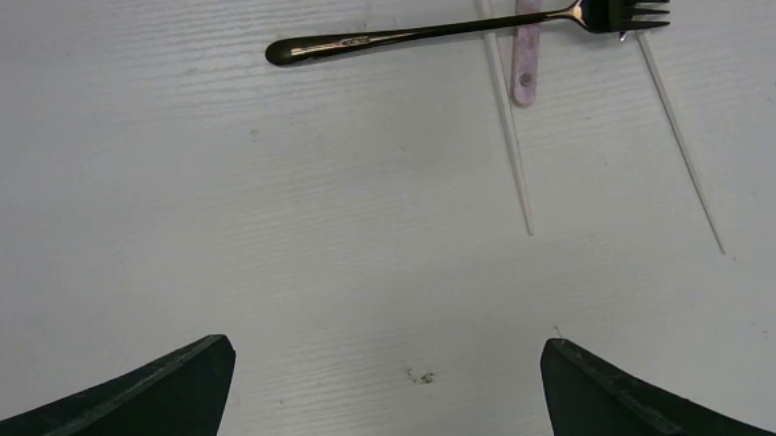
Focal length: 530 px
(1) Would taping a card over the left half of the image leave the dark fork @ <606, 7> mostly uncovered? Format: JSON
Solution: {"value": "yes"}
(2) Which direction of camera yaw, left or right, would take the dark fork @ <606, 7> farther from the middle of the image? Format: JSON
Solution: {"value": "left"}
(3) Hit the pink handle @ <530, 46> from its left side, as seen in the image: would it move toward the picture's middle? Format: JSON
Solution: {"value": "no"}
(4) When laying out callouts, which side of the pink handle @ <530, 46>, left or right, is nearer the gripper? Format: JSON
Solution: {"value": "left"}
